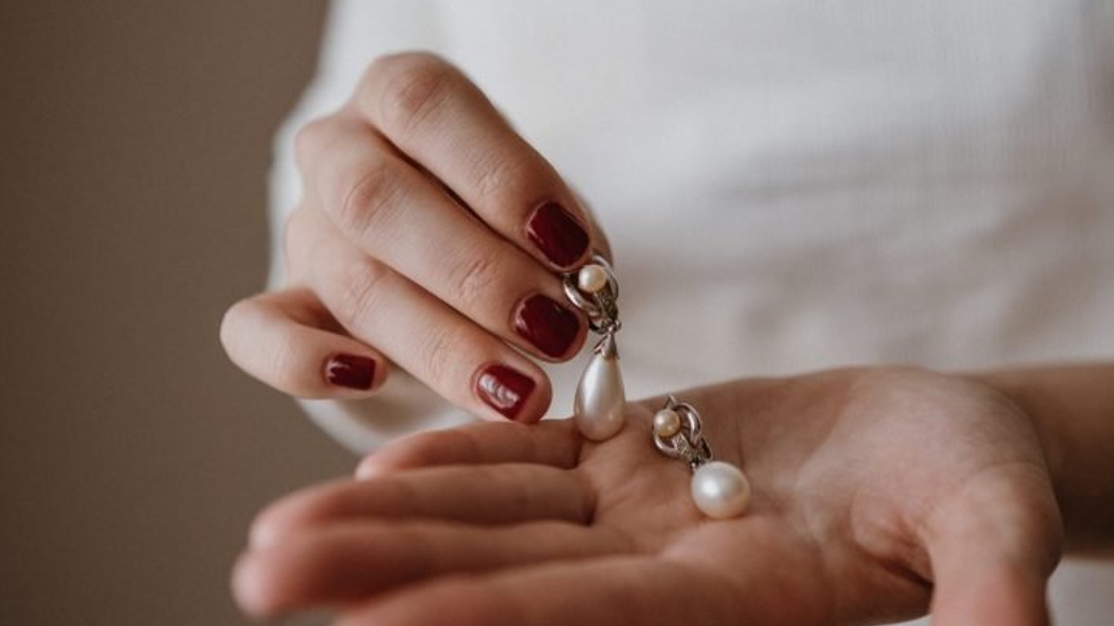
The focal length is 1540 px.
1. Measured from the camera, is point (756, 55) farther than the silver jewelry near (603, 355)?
yes
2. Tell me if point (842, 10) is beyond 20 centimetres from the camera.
yes
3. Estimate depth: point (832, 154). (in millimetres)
376 millimetres
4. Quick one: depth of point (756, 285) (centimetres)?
39.4 centimetres
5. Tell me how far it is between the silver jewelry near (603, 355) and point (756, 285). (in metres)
0.095 metres
